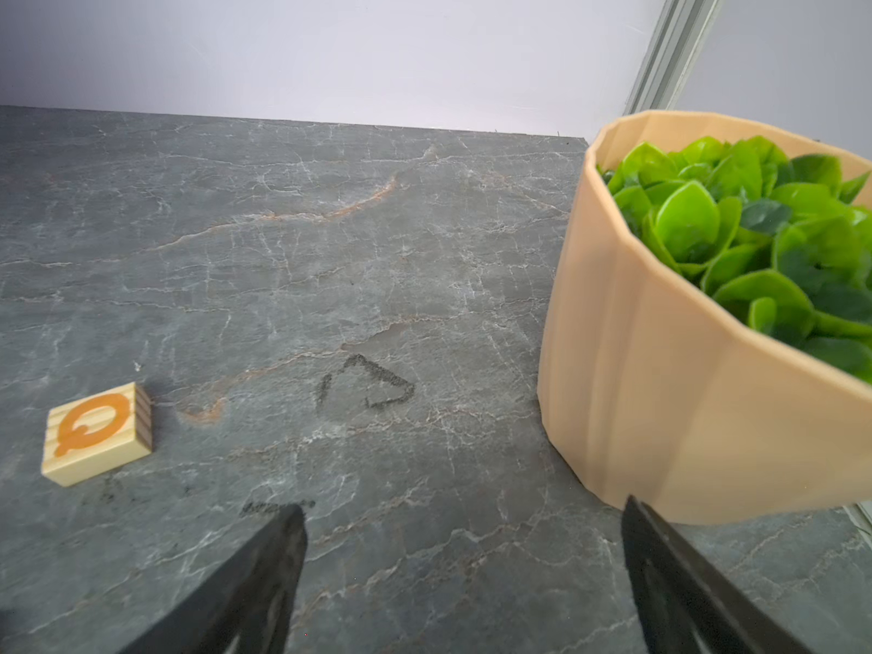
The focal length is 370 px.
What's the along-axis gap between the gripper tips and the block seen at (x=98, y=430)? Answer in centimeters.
5.3
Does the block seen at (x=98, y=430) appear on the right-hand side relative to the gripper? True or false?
False.
